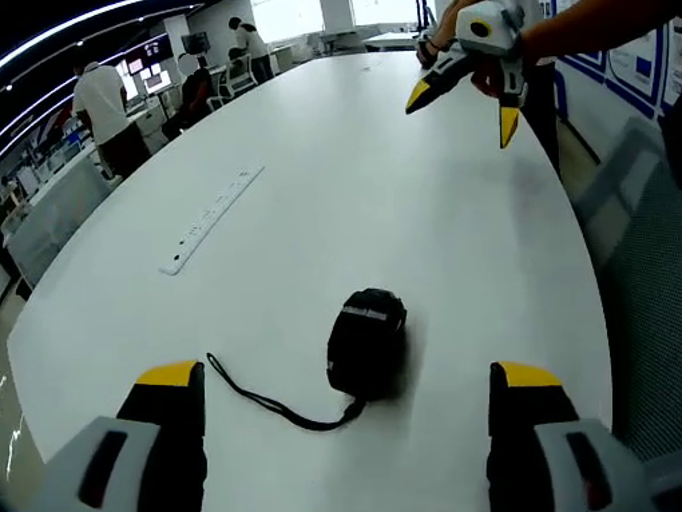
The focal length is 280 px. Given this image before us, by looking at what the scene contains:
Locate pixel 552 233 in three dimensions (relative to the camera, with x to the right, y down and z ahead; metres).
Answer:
(0.289, -0.027, 0.306)

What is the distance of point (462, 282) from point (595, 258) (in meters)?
0.230

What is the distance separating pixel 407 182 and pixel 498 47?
256mm

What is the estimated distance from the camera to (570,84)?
176.8 cm

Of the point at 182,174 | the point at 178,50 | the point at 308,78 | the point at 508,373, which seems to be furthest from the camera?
the point at 178,50

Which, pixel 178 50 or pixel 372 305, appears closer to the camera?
pixel 372 305

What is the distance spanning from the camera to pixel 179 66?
2.816 m

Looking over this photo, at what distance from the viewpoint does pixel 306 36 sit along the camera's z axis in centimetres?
449.3

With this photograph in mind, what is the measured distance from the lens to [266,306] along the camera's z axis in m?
0.315

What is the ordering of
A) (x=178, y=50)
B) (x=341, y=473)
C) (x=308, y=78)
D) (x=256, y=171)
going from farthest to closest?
(x=178, y=50) → (x=308, y=78) → (x=256, y=171) → (x=341, y=473)

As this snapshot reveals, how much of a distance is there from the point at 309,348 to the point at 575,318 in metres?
0.289

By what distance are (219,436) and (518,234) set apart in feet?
1.377

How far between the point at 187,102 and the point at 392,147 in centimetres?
348.8

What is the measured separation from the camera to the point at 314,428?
210 millimetres

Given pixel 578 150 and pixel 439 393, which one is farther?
pixel 578 150

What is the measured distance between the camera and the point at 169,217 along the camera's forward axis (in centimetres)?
50.2

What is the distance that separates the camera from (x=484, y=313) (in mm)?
259

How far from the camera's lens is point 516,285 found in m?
0.270

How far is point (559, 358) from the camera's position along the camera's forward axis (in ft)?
0.661

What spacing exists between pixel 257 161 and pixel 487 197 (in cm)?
47.6

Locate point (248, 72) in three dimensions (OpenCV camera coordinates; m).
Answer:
(-1.579, -2.935, 3.704)

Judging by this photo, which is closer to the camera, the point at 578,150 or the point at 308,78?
the point at 308,78

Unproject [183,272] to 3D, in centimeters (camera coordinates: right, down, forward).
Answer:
(-23.9, 2.7, 38.1)
